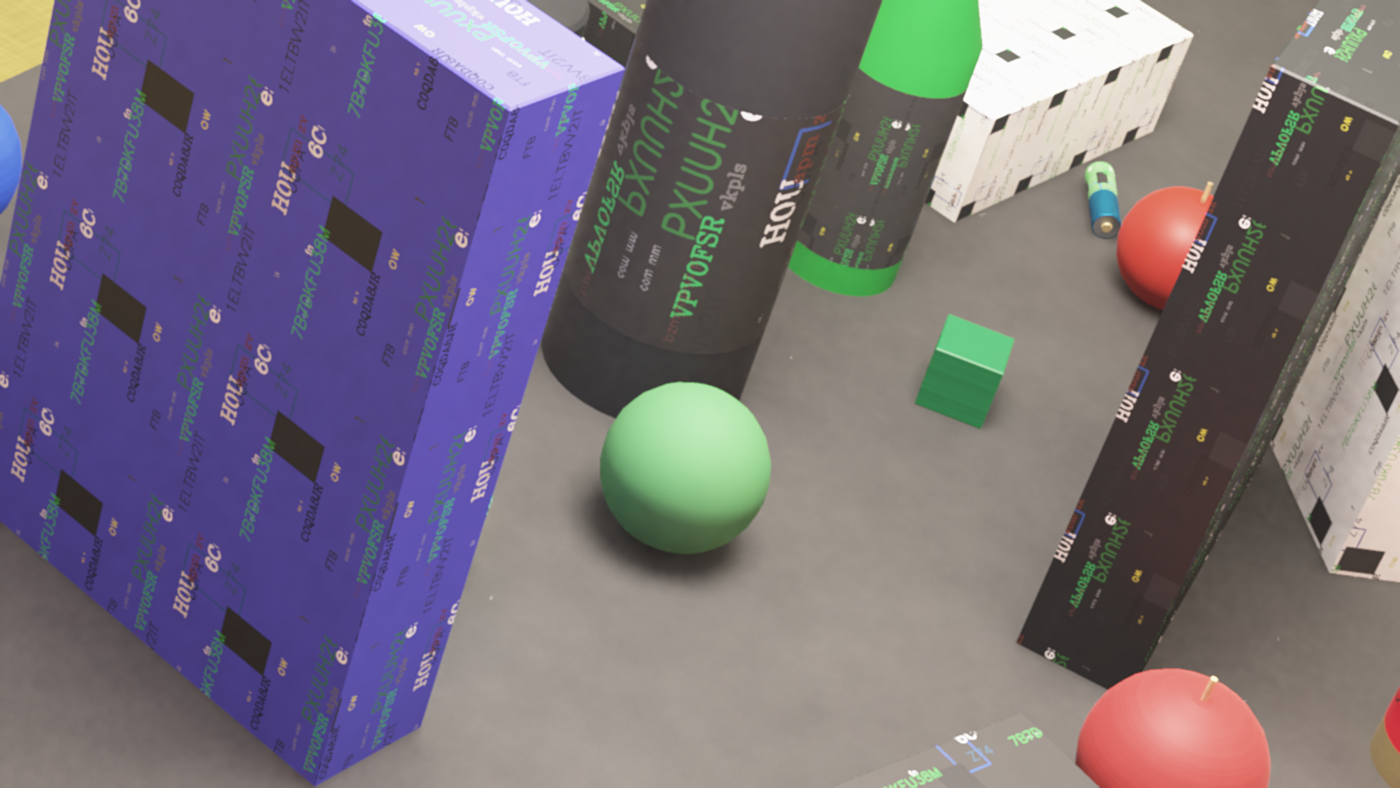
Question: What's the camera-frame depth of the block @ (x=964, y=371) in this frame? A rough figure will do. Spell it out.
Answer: one hundred thirty-eight centimetres

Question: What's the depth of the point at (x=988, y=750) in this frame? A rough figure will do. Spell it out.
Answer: one hundred fifteen centimetres

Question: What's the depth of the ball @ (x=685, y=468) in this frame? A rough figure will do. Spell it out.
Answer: one hundred twenty-two centimetres

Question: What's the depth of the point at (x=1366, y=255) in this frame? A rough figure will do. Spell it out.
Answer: one hundred thirty-nine centimetres

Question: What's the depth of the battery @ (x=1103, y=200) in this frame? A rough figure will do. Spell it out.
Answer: one hundred fifty-six centimetres

